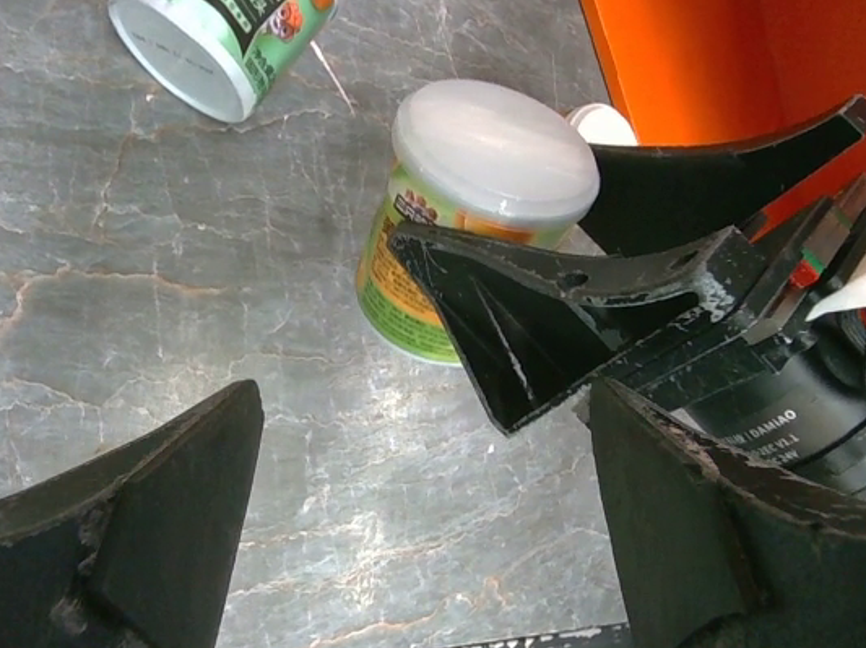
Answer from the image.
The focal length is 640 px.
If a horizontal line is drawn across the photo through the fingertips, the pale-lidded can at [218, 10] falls above it.
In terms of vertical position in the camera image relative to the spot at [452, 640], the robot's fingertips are further up.
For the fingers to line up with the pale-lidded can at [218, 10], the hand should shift 7.3 cm to the left.
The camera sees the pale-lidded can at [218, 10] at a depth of 22.5 cm.
